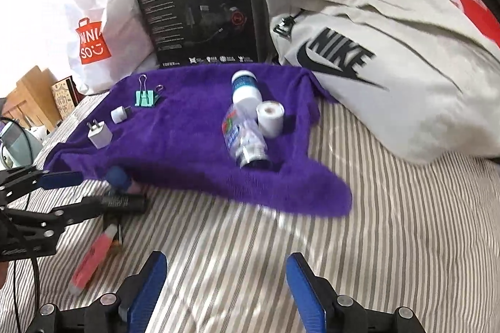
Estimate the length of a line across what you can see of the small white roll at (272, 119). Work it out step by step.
True span ≈ 2.7 cm
Edges: (257, 119), (283, 119)
Span in the image = 283 - 257 = 26 px
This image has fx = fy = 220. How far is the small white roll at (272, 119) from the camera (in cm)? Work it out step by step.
Depth = focal length · true span / span in the image = 220 · 2.7 / 26 = 22.8 cm
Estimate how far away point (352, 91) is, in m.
0.21
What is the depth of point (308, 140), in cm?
19.3
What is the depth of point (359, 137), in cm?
22.8
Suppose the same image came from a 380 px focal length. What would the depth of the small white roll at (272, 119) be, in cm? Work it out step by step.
Depth = focal length · true span / span in the image = 380 · 2.7 / 26 = 39.5 cm
